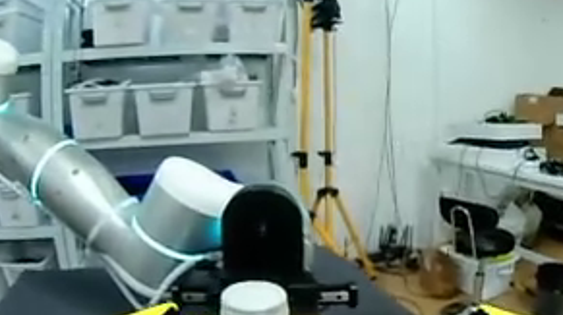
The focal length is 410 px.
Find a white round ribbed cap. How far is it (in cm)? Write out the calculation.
Pixel: (254, 314)
Edges: (221, 311), (289, 311)
Size in the image = 289 − 221 = 68 px
Physical size ≈ 3.9 cm
Distance = focal length × physical size ÷ size in the image = 410 × 3.9 ÷ 68 = 23.5 cm
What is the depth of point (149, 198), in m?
0.445
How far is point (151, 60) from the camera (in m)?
1.915
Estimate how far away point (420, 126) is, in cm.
268.1
